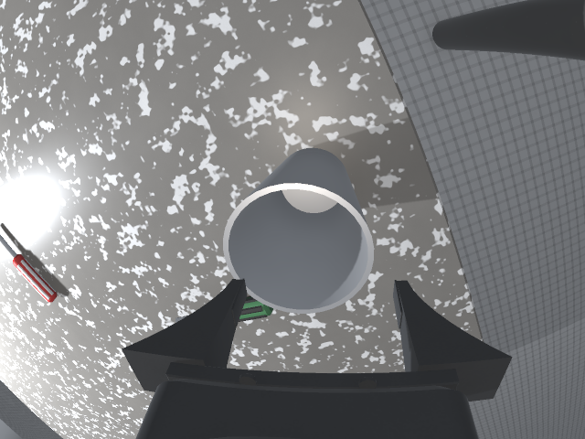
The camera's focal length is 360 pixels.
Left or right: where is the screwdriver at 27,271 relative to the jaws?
left
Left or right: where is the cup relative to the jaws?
left
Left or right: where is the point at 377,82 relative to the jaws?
right
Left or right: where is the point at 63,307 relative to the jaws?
left
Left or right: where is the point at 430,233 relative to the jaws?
right
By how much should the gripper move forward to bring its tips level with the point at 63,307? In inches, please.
5.4
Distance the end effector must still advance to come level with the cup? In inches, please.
4.0
